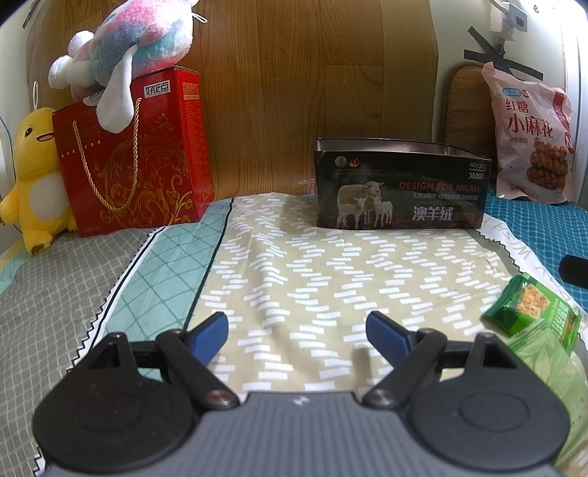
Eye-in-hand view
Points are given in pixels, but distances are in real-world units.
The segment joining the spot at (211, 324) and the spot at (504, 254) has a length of 25.5cm.
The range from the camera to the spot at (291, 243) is 25.2cm.
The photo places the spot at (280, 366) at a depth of 14.0cm.
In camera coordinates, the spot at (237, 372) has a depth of 13.8cm.
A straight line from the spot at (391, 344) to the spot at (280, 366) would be 6.5cm long.
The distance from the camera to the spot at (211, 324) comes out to 11.3cm.
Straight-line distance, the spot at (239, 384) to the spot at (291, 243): 14.6cm.
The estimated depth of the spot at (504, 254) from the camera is 21.0cm.
